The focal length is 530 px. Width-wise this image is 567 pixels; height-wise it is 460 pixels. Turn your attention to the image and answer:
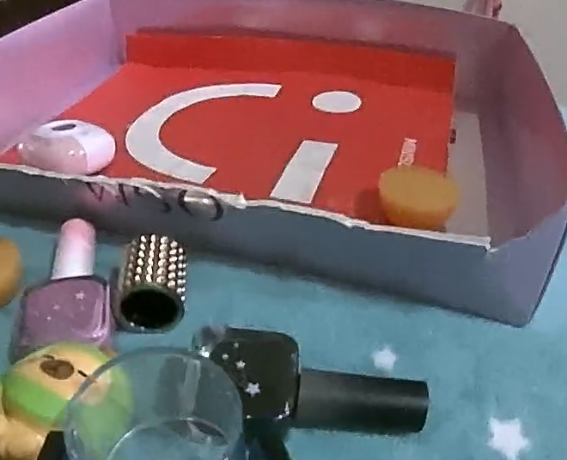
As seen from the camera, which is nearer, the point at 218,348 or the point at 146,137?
the point at 218,348

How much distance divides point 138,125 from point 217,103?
57 millimetres

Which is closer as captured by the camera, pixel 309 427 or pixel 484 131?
pixel 309 427

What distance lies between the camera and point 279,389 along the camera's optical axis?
0.486 feet

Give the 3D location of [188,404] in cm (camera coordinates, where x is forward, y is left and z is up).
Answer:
(10.4, 1.9, -3.6)

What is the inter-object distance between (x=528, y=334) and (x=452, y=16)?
232 mm

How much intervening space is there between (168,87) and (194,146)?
0.097 m

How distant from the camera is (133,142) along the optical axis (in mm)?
305

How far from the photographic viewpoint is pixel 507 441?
0.510ft

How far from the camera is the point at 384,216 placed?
24.4 centimetres

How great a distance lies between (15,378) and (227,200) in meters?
0.096

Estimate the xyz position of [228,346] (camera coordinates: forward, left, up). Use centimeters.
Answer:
(15.9, 1.7, -3.6)

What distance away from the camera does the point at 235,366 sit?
0.153m

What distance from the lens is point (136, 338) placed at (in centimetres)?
18.6

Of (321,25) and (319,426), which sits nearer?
(319,426)

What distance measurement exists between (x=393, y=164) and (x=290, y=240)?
11.1 cm

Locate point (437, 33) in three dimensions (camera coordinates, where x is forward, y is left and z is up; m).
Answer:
(0.343, -0.113, 0.138)

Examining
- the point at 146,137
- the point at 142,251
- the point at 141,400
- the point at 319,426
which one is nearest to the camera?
the point at 141,400

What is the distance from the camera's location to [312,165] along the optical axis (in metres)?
0.283

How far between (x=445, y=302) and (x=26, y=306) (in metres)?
0.160

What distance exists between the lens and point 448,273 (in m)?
0.186

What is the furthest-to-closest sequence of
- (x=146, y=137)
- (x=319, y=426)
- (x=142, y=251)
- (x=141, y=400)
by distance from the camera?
(x=146, y=137) → (x=142, y=251) → (x=319, y=426) → (x=141, y=400)

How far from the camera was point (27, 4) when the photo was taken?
111.6 cm
